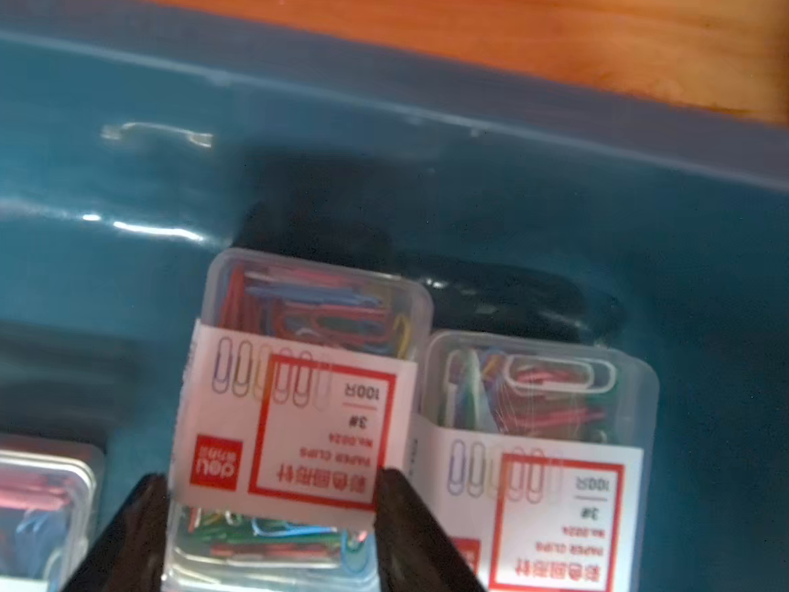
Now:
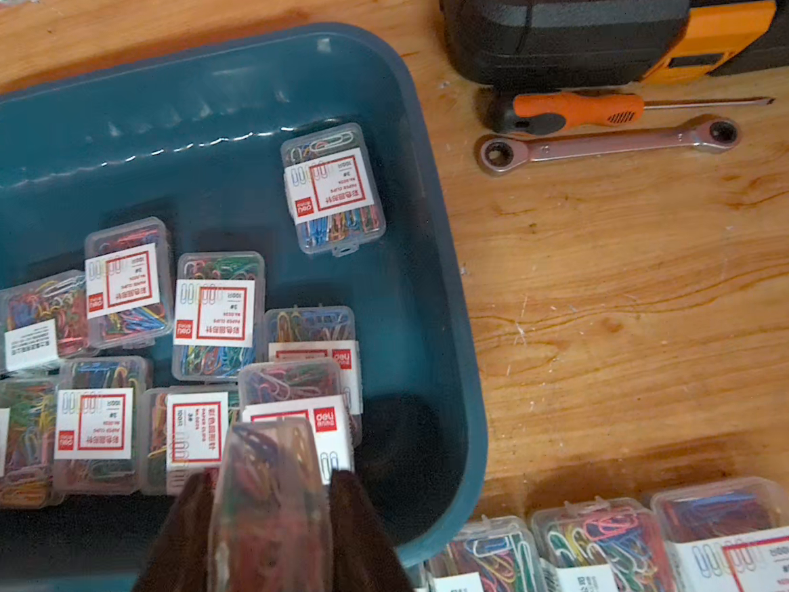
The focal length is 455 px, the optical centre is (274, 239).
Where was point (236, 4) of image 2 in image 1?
out of view
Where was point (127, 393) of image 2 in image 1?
out of view
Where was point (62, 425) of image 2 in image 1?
out of view
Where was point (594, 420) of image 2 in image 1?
out of view
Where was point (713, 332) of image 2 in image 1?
out of view
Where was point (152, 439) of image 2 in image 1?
out of view
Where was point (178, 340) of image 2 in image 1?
out of view
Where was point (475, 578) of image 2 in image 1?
out of view
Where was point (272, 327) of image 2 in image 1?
out of view
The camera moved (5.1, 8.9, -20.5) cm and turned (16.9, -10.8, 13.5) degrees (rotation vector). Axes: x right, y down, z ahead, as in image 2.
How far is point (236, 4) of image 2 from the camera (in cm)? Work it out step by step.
Match in image 1: out of view, so can't triangulate
Depth by eye ≈ 36.4 cm
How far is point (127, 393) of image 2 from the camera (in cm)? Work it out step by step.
Match in image 1: out of view, so can't triangulate
Depth by eye ≈ 26.2 cm
